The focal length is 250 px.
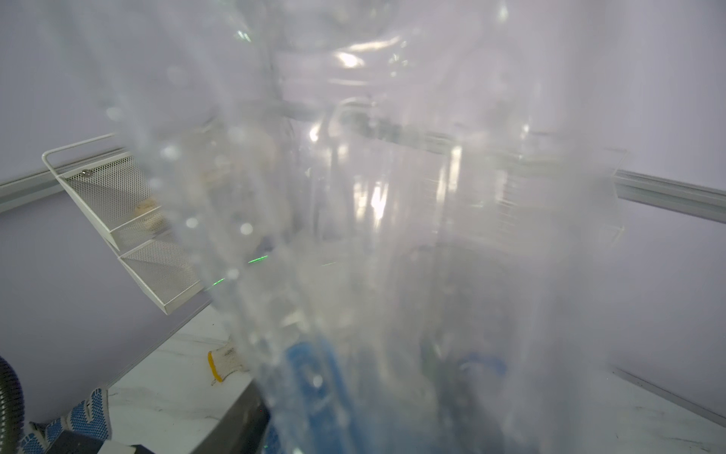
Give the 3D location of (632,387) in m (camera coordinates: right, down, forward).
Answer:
(0.573, 0.328, 0.531)

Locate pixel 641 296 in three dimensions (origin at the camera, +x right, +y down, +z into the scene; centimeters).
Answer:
(53.7, 13.7, 48.3)

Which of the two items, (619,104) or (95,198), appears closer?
(619,104)

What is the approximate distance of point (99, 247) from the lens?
49.0cm

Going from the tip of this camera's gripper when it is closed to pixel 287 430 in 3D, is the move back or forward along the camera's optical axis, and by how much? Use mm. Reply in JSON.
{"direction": "back", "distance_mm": 30}

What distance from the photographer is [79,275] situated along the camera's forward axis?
1.569 feet

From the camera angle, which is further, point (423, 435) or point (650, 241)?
point (650, 241)

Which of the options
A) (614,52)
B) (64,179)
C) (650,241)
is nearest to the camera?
(614,52)

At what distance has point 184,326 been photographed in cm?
64.2

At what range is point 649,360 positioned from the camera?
20.96 inches

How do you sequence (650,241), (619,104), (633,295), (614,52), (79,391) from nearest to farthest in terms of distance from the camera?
(614,52), (619,104), (650,241), (633,295), (79,391)

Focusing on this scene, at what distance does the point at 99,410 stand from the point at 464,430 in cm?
68.9

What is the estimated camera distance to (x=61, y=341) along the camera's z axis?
1.602 ft

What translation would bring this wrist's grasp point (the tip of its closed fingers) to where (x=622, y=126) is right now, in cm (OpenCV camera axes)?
(39.6, -18.1, 28.5)

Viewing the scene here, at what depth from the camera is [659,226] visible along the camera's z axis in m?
0.417

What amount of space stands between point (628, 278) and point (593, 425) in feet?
0.885

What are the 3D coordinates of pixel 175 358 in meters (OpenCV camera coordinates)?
(-0.418, 0.297, 0.581)

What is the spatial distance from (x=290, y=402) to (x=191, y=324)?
28.75 inches

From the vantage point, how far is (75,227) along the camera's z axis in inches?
17.82

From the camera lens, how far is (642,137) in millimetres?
374

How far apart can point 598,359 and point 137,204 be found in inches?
40.00

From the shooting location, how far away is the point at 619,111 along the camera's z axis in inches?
14.72

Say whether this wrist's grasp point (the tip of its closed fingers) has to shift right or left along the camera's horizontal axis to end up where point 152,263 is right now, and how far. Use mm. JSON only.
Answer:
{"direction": "left", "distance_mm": 447}

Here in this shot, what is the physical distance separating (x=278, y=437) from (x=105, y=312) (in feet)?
2.327

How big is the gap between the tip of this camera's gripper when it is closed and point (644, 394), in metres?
0.780

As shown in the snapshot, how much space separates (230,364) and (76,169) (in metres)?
0.443

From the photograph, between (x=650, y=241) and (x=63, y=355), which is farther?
(x=63, y=355)
